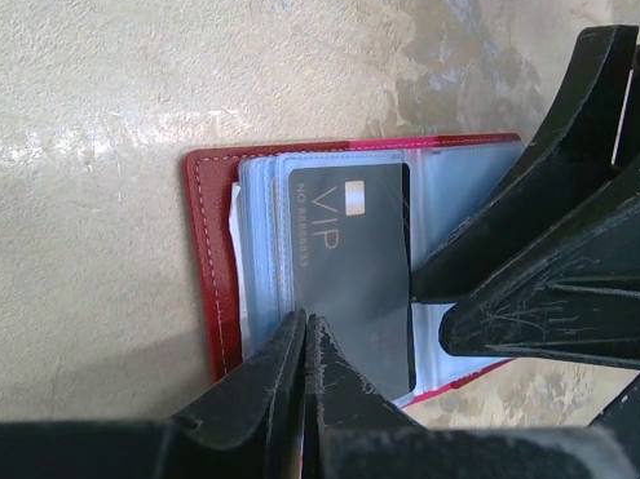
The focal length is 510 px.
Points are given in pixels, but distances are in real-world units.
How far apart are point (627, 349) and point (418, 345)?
69 millimetres

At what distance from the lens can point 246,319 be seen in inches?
5.76

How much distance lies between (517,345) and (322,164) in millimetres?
82

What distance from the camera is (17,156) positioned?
11.8 cm

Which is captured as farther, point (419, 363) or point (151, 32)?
point (419, 363)

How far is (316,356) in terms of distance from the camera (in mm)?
108

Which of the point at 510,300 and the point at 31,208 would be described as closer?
the point at 31,208

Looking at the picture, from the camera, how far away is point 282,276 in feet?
0.485

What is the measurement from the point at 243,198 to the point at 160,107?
33 millimetres

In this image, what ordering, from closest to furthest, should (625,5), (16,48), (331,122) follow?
(16,48)
(331,122)
(625,5)

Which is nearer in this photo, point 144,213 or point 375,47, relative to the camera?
point 144,213

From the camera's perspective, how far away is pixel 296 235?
14.9 centimetres

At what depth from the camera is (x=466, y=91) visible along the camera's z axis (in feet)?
0.695

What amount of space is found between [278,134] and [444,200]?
0.070 metres

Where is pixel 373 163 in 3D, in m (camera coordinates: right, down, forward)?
(0.017, -0.025, 0.165)

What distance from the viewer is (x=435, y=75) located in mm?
200

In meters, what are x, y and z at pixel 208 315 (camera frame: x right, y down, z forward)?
(-0.032, 0.022, 0.145)

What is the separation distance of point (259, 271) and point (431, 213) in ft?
0.245

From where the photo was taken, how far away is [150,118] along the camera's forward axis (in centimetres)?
13.6

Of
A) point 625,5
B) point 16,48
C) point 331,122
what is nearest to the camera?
point 16,48

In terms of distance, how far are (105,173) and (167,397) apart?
64mm

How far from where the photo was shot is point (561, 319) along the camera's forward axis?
153 millimetres

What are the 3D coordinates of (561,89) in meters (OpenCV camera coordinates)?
(0.090, -0.056, 0.185)
